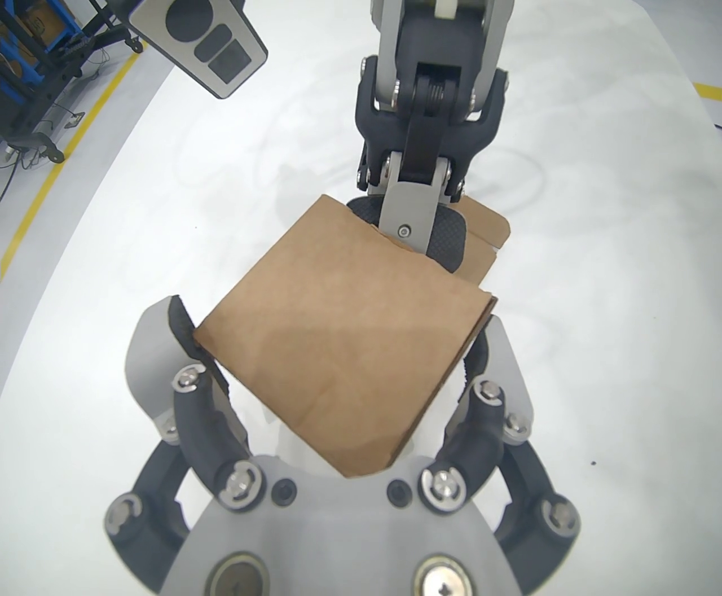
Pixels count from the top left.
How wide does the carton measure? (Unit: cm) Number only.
8.1
